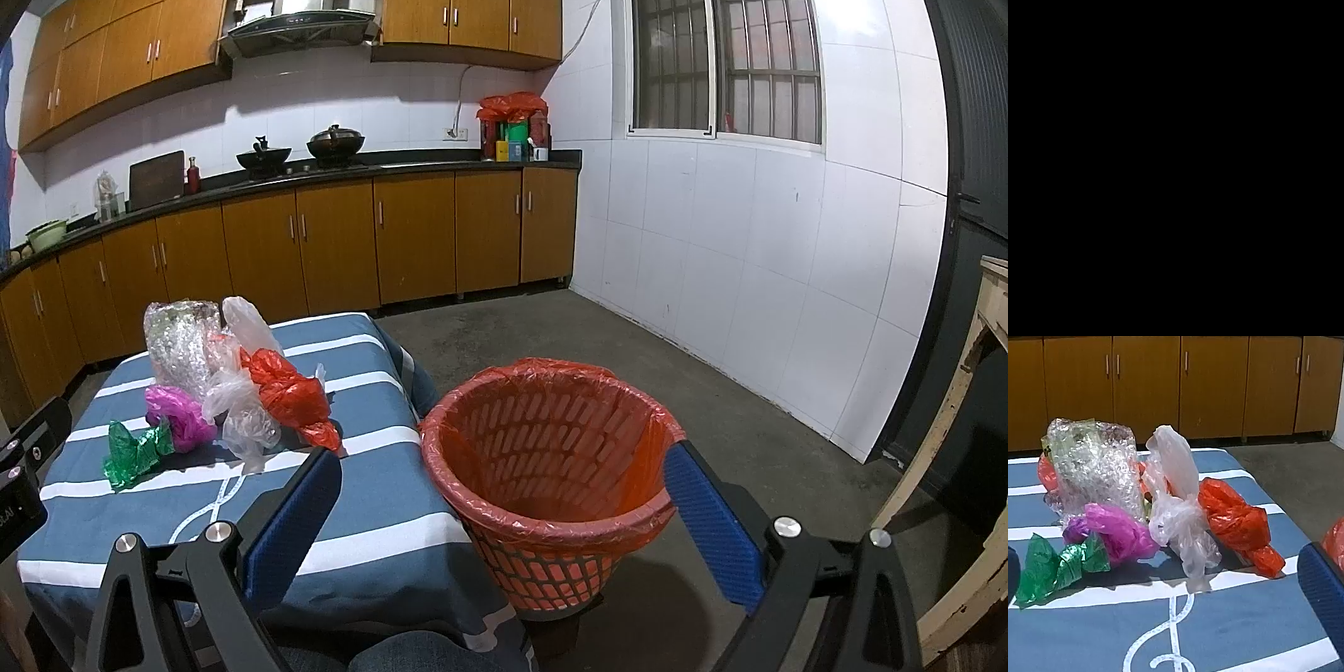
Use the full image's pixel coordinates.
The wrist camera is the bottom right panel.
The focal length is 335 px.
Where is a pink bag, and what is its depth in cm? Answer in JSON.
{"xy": [1120, 531], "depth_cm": 34.7}
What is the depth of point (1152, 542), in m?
0.36
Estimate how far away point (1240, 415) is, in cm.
202.2
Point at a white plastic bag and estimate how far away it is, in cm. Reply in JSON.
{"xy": [1177, 503], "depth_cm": 37.8}
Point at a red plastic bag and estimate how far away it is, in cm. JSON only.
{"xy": [1237, 522], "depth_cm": 36.2}
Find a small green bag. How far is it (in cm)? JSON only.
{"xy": [1059, 569], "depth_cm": 32.9}
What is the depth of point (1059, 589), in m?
0.34
